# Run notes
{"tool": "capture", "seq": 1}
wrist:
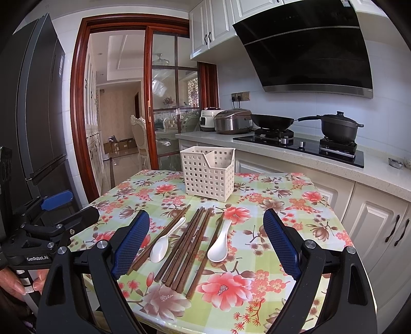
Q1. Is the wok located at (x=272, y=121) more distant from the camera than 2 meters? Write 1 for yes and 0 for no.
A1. 0

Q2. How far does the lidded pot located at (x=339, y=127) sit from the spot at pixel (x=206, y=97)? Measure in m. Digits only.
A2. 1.542

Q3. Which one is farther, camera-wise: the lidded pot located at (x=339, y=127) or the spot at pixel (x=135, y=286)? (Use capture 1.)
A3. lidded pot located at (x=339, y=127)

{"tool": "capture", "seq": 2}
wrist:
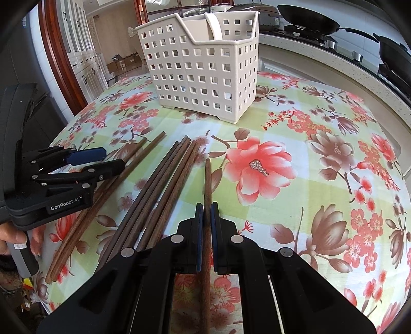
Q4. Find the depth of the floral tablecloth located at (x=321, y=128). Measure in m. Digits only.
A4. 0.184

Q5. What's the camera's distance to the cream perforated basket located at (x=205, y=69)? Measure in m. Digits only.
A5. 0.154

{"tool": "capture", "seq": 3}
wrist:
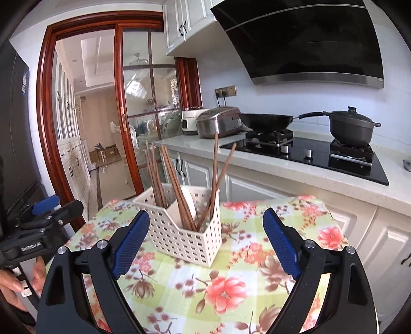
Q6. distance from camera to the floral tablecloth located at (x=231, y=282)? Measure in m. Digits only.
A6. 0.241

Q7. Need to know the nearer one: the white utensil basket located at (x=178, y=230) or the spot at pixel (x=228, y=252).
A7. white utensil basket located at (x=178, y=230)

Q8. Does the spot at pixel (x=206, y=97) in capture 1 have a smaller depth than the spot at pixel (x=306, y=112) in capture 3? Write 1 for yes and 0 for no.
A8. 0

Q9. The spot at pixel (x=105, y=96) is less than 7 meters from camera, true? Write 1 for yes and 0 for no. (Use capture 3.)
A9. 1

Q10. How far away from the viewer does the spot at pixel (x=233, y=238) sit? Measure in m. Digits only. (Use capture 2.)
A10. 0.075

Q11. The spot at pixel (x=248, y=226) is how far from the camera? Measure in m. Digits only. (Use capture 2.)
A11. 0.121

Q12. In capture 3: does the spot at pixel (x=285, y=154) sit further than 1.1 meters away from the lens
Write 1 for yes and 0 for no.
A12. 0

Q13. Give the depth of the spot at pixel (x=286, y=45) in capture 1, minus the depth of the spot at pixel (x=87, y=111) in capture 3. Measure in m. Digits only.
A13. -3.383

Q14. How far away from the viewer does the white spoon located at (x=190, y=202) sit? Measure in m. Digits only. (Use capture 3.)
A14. 0.307

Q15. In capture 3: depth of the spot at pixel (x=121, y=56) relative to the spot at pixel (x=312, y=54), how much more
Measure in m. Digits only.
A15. 0.494

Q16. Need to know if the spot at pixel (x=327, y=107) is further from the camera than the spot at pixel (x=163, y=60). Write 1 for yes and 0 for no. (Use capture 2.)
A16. 1

